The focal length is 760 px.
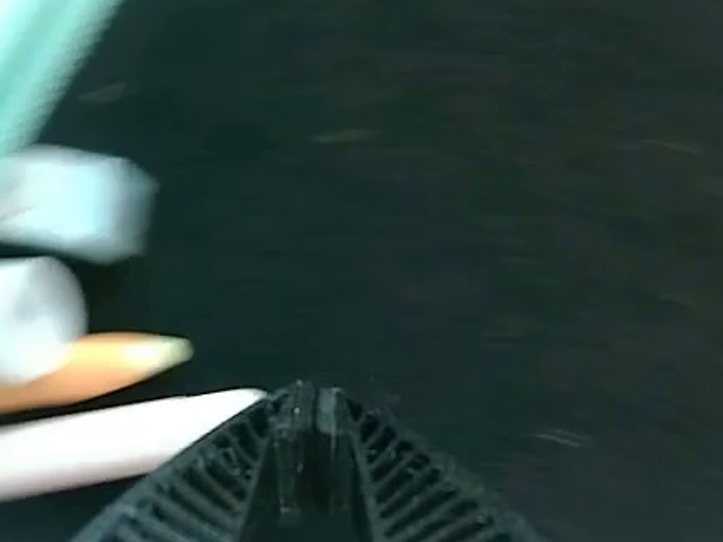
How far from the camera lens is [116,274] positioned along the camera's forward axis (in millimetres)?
179

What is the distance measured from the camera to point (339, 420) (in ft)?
0.401

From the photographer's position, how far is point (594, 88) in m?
0.176

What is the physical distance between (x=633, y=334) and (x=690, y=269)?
1.9cm

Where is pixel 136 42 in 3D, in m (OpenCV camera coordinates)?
(-0.055, -0.056, 0.188)

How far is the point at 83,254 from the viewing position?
7.06 inches

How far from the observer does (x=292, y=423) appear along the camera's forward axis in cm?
12.3

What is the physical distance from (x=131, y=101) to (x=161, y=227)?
0.033 meters

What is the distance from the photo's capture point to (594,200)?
0.562 feet

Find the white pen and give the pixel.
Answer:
[29,455]

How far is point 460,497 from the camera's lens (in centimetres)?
10.2

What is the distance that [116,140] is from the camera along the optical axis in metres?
0.184

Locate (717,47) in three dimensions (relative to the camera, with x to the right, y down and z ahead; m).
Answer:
(0.079, -0.050, 0.174)

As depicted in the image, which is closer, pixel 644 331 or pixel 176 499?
pixel 176 499

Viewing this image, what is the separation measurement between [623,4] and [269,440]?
0.129m

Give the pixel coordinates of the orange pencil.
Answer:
(57, 386)

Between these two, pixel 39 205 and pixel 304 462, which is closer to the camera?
pixel 304 462

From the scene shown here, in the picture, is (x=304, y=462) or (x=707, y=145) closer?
(x=304, y=462)
